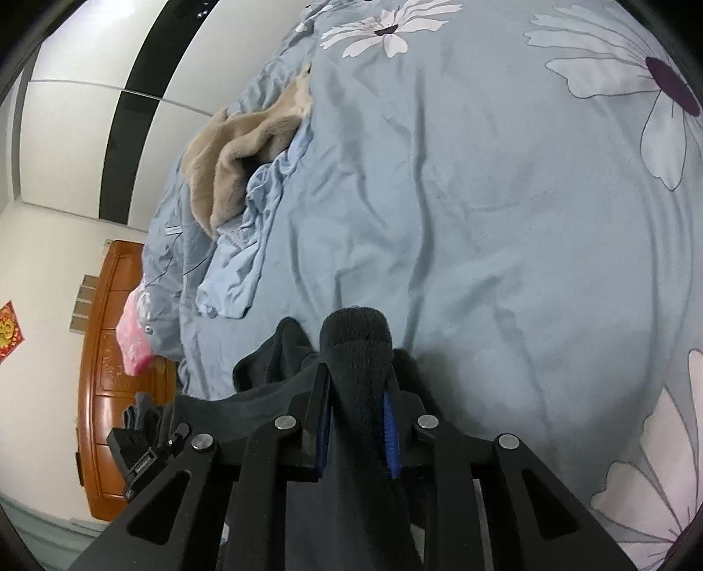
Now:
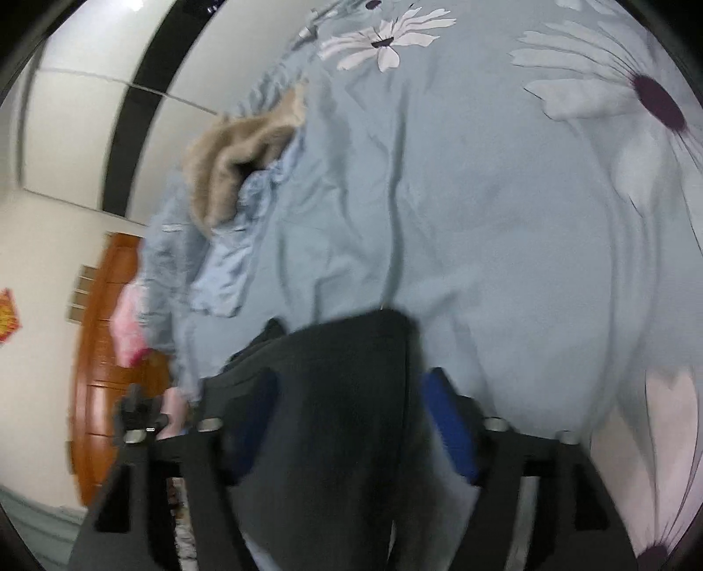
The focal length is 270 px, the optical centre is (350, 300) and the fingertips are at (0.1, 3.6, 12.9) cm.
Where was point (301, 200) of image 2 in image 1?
[315, 188]
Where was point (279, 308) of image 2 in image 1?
[294, 305]
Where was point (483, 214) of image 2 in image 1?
[518, 192]
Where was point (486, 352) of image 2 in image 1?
[532, 339]
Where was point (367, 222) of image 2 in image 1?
[391, 206]
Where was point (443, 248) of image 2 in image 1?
[478, 229]
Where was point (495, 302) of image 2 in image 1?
[538, 286]
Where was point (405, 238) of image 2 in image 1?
[436, 220]
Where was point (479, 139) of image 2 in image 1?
[505, 116]
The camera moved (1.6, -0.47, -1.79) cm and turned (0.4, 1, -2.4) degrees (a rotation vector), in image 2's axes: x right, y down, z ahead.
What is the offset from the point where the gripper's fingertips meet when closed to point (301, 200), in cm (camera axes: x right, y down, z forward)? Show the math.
In image 1: (315, 188)
Lens distortion: small
With the camera's turn undone = (315, 188) rotated by (-0.4, -1, 2.4) degrees = (315, 188)
Parallax in x = 315 - 301 = 14 px
Pixels from centre = 315 - 350 = -35 px
Depth = (focal length · move right - pixels from centre · move ahead) / parallax = (270 · 1.6 - (-35) · (-1.79)) / 14 = (432 - 62.65) / 14 = 369.35 / 14 = 26.4 cm
Right of the camera ≈ -5.0 cm
Down from the camera ≈ -10.4 cm
Offset = (right, down, depth) - fingertips = (-5.0, -10.4, 26.4) - (0.1, 3.6, 12.9) = (-5.1, -14.0, 13.5) cm
Between the fingers? no
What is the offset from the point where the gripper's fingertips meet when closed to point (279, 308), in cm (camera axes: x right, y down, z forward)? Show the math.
In image 1: (294, 305)
Lens distortion: too large to triangulate
Estimated depth ≈ 29.0 cm
Right of the camera ≈ -7.8 cm
Down from the camera ≈ 0.9 cm
Offset = (right, down, depth) - fingertips = (-7.8, 0.9, 29.0) - (0.1, 3.6, 12.9) = (-7.9, -2.7, 16.1) cm
Between the fingers? no
